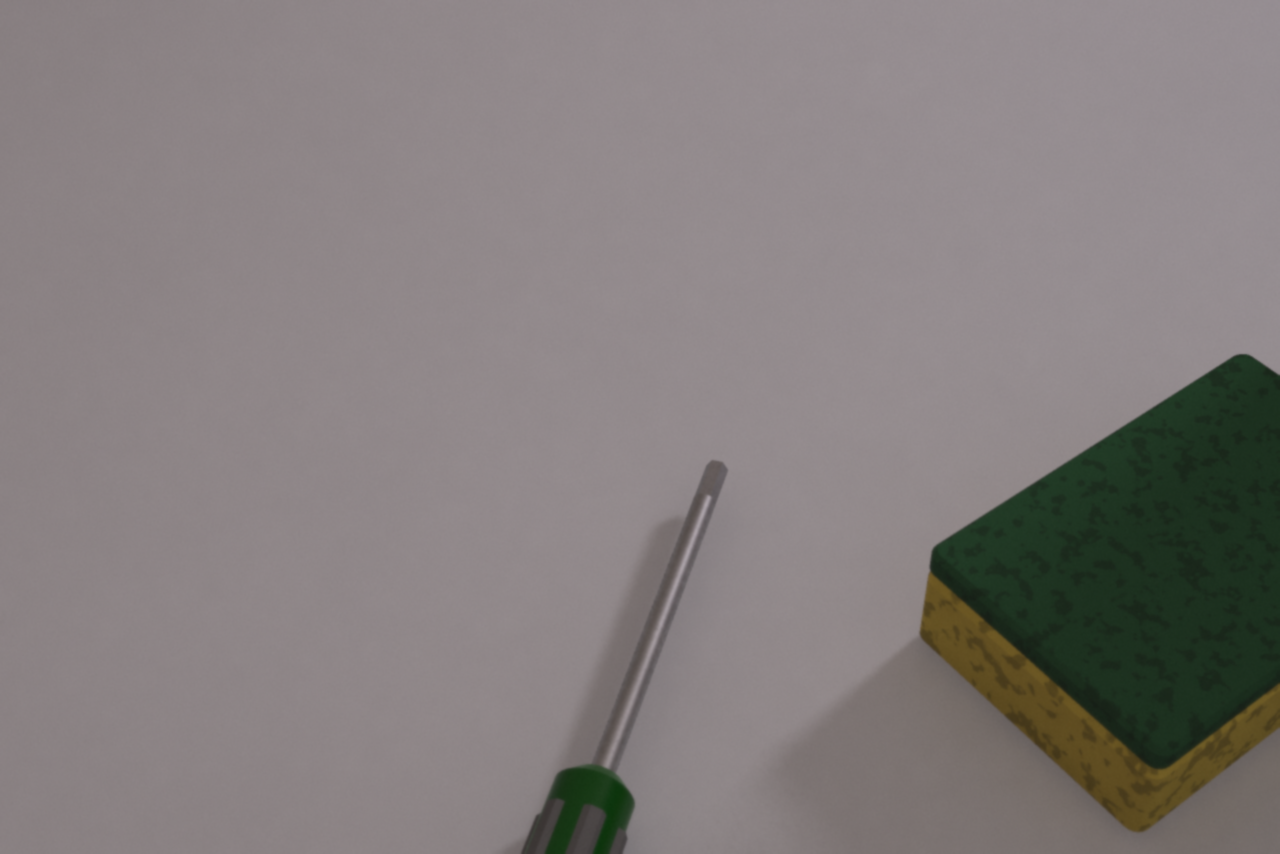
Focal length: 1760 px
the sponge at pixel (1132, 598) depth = 313 millimetres
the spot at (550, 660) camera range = 340 millimetres
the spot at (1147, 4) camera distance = 494 millimetres
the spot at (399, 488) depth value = 372 millimetres
